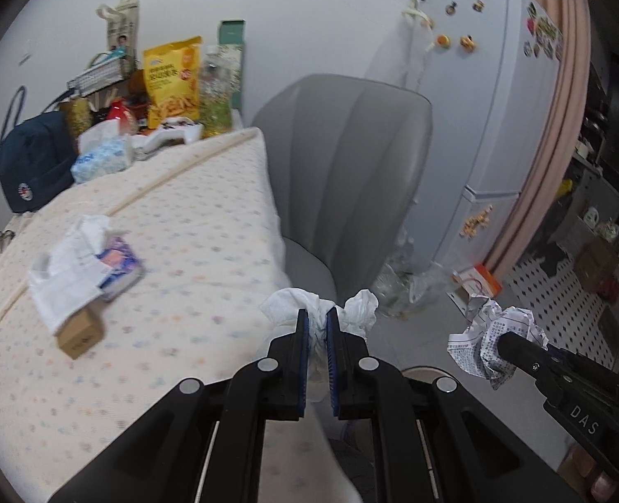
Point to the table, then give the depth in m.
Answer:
(184, 243), 0.262 m

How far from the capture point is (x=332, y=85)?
0.528 metres

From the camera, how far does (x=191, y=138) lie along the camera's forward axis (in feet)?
1.493

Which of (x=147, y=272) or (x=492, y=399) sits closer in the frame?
(x=147, y=272)

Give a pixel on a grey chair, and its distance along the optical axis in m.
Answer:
(348, 185), 0.534 m

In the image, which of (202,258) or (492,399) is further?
(492,399)

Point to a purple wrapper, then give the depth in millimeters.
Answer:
(121, 266), 202 millimeters

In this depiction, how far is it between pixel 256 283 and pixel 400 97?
45.3cm

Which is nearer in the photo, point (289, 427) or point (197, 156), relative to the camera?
point (289, 427)

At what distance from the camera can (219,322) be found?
0.642ft

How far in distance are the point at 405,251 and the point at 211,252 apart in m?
1.032

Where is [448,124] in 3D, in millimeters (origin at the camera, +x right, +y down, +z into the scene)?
(529, -488, 774)

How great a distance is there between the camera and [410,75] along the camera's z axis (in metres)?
0.841

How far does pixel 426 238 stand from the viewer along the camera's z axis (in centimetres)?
105.9

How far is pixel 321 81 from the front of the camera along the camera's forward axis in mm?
542

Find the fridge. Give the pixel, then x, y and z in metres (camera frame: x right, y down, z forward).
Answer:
[501,111], at (0.611, -0.452, 0.541)

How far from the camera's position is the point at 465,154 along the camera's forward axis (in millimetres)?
751

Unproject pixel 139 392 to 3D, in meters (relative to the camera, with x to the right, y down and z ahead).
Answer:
(-0.131, 0.108, 0.139)

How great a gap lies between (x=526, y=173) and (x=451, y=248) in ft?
1.797

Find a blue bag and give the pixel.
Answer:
[35, 164]

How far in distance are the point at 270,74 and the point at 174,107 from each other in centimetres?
41.1

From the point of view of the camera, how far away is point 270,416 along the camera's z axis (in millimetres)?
62

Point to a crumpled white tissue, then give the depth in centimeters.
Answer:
(359, 312), 13.6 centimeters
